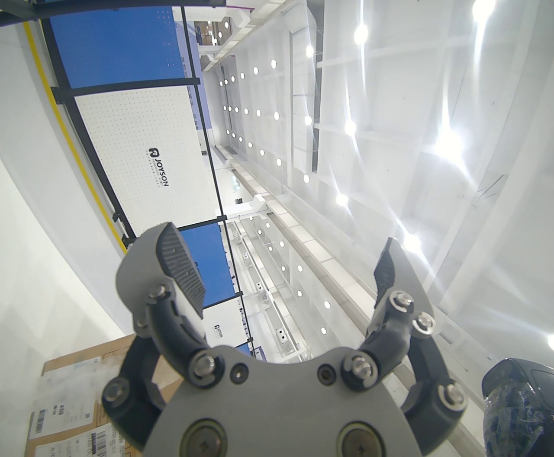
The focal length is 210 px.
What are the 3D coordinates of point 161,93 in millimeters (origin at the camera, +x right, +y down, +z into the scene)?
(-1107, -1232, 1821)

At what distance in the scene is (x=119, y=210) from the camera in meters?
2.095

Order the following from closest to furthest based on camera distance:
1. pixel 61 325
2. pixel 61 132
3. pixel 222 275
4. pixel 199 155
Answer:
pixel 61 325 → pixel 61 132 → pixel 199 155 → pixel 222 275

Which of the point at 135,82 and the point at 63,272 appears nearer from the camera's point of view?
the point at 63,272

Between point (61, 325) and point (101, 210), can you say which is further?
point (101, 210)

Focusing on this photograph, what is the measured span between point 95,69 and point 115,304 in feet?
6.615

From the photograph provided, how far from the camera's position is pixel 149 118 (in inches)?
73.38

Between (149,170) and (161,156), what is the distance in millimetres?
194

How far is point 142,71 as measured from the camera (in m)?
1.725

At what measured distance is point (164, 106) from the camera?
1872 mm

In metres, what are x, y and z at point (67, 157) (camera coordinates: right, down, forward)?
(-1.738, -0.570, 1.556)

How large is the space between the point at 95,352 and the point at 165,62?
92.28 inches

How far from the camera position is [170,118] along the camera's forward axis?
76.14 inches

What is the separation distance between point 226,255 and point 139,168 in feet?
4.981

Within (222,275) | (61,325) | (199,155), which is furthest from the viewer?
(222,275)

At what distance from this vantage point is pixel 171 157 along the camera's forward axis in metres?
2.078

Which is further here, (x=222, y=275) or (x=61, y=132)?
(x=222, y=275)

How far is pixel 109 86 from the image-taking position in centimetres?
166.7

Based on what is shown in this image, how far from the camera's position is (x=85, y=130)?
1722 mm

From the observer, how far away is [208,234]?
264.8 cm

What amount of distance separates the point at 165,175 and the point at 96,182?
0.630 m

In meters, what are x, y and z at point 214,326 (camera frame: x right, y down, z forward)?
(-1.131, 1.617, 3.376)

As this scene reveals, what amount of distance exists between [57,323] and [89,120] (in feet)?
7.048
